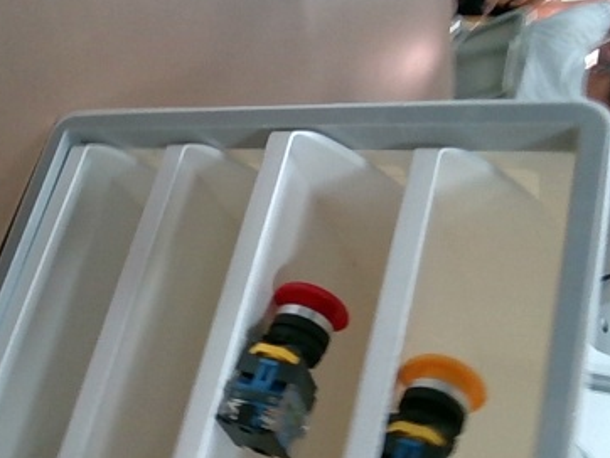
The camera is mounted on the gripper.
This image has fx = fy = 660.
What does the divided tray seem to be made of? Smooth, hard plastic
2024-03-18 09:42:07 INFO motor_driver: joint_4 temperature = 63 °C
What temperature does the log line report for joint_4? The log reports 63 °C for joint_4.
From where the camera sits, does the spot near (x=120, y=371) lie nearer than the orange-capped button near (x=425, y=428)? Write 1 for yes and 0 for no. 0
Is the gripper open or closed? The gripper can't be seen in this photo, so there's no way to tell.
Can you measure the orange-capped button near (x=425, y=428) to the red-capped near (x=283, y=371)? 6.4 centimeters
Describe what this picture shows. A grey-rimmed tray with long pale compartments holds two mushroom-head push buttons, one red and one orange, in separate compartments.
